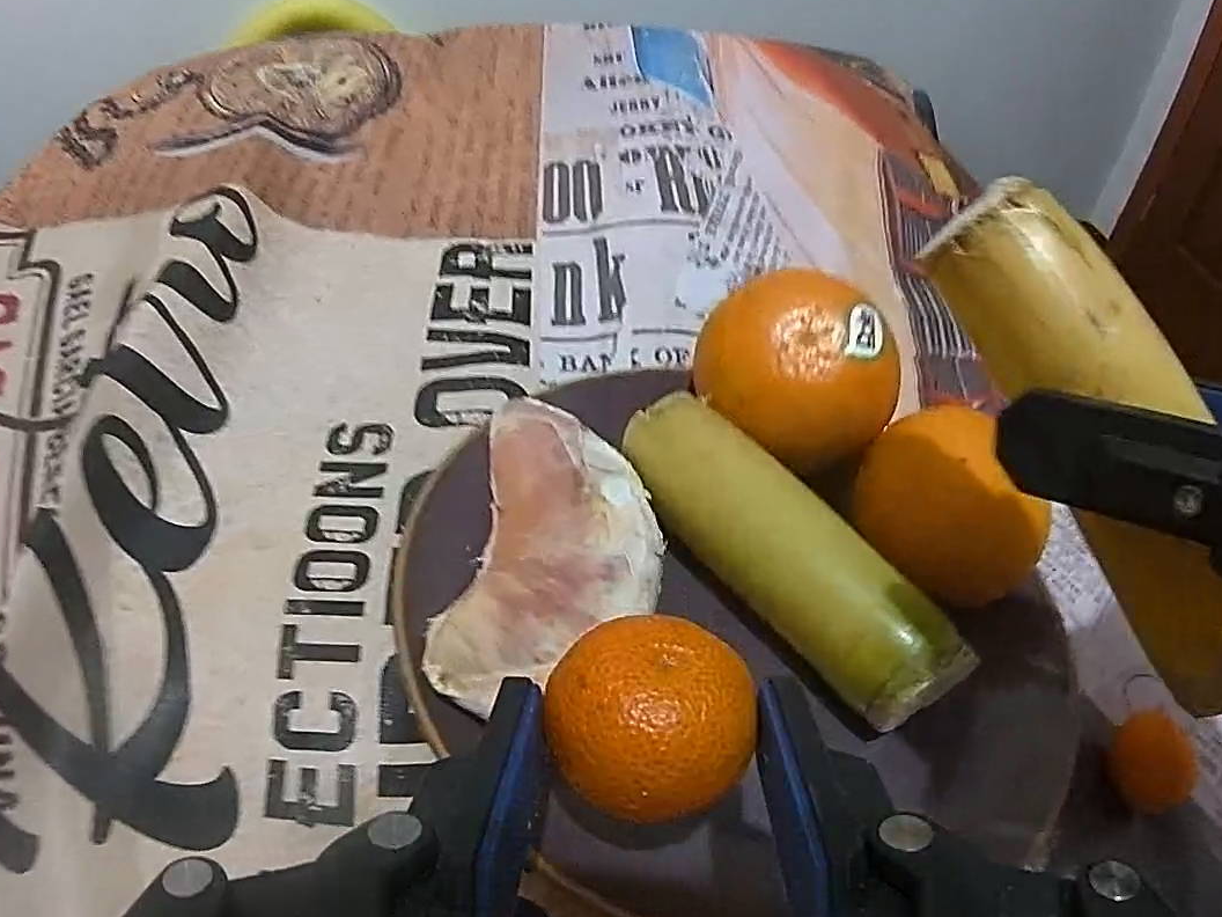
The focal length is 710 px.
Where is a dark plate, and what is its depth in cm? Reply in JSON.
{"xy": [1025, 697], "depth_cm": 18.6}
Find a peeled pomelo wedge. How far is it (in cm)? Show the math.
Location: (557, 547)
Edges: (484, 549), (657, 602)
Apparent size = √((657 − 484)² + (602 − 549)²) = 181 px
Real size ≈ 4.6 cm
Distance = focal length × real size / apparent size = 710 × 4.6 / 181 = 18.0 cm
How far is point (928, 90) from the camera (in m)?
1.312
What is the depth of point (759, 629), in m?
0.196
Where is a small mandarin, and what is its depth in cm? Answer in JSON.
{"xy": [652, 717], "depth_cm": 10.6}
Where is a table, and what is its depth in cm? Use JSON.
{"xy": [192, 419], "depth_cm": 20.9}
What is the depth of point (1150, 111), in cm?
143.5
